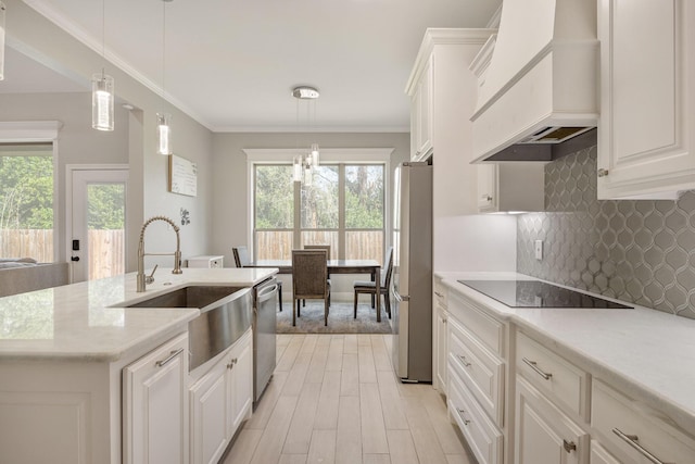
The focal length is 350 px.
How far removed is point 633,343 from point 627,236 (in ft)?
2.50

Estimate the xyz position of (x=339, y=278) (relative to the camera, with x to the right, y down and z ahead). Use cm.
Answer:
(-14, 78, 578)

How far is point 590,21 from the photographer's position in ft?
4.17

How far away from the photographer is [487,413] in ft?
5.19

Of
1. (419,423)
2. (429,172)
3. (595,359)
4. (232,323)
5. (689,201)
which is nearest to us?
(595,359)

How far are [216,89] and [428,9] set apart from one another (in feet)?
8.86

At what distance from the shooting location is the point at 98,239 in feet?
14.6

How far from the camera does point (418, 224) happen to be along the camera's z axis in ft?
8.82

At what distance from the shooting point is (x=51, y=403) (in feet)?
3.17

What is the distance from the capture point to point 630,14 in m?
1.08

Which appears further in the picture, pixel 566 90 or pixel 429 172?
pixel 429 172

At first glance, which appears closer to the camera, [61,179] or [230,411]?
[230,411]

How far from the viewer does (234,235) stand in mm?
5812

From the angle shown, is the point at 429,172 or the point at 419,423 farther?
the point at 429,172

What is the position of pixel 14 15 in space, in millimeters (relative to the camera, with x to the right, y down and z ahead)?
(-2321, -1507, 2408)

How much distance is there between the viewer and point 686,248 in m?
1.26

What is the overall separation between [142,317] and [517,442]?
1.50 meters

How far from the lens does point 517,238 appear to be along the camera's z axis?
8.57ft

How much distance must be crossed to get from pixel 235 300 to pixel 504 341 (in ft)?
4.33

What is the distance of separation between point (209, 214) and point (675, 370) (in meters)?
5.80

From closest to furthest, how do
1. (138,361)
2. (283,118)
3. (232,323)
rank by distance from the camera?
1. (138,361)
2. (232,323)
3. (283,118)

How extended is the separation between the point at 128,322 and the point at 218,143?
5106mm

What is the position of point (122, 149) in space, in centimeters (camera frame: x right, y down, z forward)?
(-294, -108, 451)
